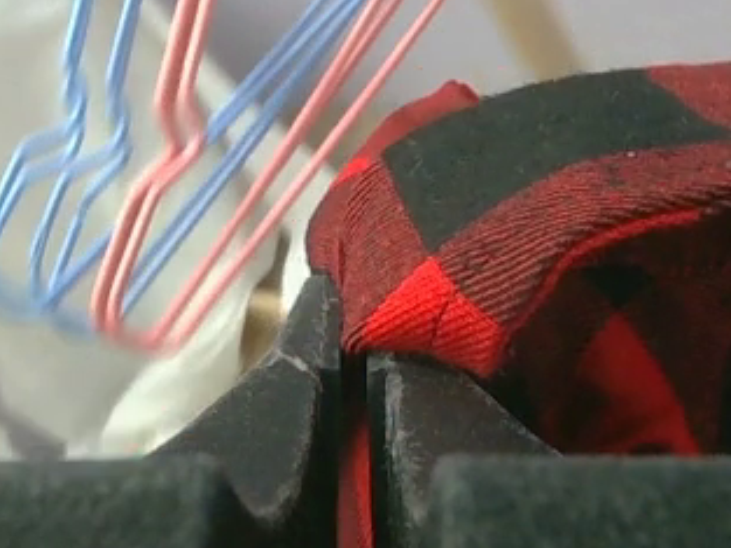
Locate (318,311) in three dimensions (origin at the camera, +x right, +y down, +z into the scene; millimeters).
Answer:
(-6, 5, 123)

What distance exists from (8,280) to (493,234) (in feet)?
2.52

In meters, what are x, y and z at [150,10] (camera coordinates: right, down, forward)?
(-0.192, -0.235, 0.800)

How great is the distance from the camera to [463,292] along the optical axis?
100mm

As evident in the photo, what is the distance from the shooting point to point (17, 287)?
80.0cm

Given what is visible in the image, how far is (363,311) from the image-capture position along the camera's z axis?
111 mm

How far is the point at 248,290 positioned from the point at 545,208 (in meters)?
0.76

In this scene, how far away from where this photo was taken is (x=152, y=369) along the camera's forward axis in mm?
846

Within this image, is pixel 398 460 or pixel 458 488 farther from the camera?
pixel 398 460

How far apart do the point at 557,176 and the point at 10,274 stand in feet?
2.53

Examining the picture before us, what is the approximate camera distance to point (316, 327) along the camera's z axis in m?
0.12

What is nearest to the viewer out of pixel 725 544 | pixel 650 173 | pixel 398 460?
pixel 725 544

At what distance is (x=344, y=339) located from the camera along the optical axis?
0.366ft

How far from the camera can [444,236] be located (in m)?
0.11

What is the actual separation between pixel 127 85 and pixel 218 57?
25.9 centimetres

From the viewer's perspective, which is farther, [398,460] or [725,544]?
[398,460]

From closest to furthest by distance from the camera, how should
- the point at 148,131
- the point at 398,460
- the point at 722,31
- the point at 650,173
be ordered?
1. the point at 398,460
2. the point at 650,173
3. the point at 722,31
4. the point at 148,131

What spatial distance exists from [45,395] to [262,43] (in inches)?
16.75

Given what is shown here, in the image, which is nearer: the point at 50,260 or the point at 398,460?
the point at 398,460

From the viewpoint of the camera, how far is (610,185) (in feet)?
0.34

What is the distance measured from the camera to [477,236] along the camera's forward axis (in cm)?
10.3

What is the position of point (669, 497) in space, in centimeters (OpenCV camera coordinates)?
(1.1, 0.8, 3.4)
